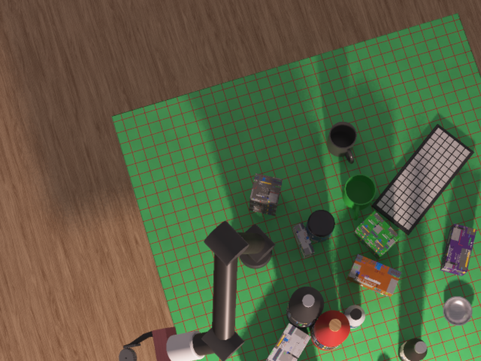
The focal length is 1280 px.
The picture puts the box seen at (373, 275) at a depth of 3.44 m.
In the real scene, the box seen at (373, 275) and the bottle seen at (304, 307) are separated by 0.31 m, point to point.
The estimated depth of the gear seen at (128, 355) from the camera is 3.17 m.
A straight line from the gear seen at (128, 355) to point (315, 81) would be 0.98 m long.
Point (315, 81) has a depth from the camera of 3.63 m.
